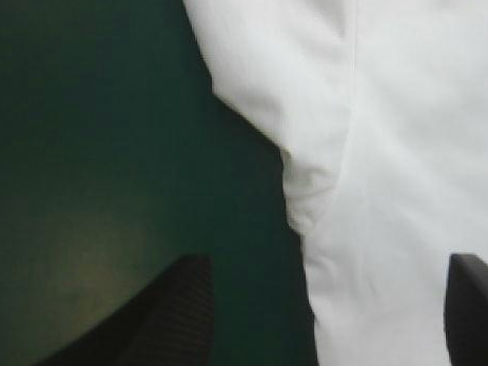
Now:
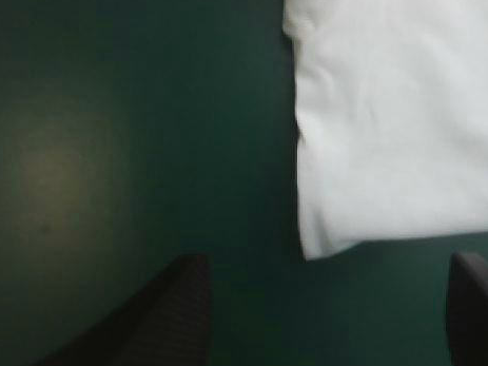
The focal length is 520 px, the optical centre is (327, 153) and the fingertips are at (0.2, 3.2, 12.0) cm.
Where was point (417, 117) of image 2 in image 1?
[410, 283]
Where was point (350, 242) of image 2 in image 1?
out of view
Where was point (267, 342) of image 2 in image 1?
out of view
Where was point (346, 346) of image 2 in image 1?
out of view
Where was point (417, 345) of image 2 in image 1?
out of view
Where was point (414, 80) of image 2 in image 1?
[402, 251]
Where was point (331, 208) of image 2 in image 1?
out of view
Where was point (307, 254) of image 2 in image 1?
out of view
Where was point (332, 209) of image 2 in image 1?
out of view
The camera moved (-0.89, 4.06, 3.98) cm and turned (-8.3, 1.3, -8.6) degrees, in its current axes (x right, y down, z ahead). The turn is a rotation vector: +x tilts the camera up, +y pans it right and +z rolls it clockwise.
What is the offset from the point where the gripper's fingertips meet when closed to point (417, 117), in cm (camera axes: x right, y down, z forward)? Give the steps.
In image 1: (410, 283)
Lens distortion: small
Without the rotation = (410, 283) rotated by (8.3, -1.3, 8.6) degrees = (382, 215)
Parallax in y = 215 − 117 = 98 px
Pixels from centre = 215 − 153 = 62 px
Depth = (focal length × move down − pixels from centre × move ahead) ÷ parallax = (520 × 4.06 − 62 × 3.98) ÷ 98 = (2111.2 − 246.76) ÷ 98 = 1864.44 ÷ 98 = 19.0 cm
Right of the camera = (x − centre x) × depth ÷ focal length = (417 − 327) × 19.0 ÷ 520 = 3.3 cm
Down from the camera = (y − centre y) × depth ÷ focal length = (117 − 153) × 19.0 ÷ 520 = -1.3 cm
Offset = (right, down, depth) − fingertips = (3.3, -1.3, 19.0) − (0.2, 3.2, 12.0) = (3.1, -4.5, 7.0) cm
Is that point where the fingertips would close? no
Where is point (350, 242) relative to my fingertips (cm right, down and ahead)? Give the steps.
In image 1: out of view, so can't triangulate
Depth ≈ 18.6 cm
Right of the camera = (x − centre x) × depth ÷ focal length = (350 − 327) × 18.6 ÷ 520 = 0.8 cm
Down from the camera = (y − centre y) × depth ÷ focal length = (242 − 153) × 18.6 ÷ 520 = 3.2 cm
Offset = (right, down, depth) − fingertips = (0.8, 3.2, 18.6) − (0.2, 3.2, 12.0) = (0.6, 0.0, 6.6) cm
Is that point where the fingertips would close? no
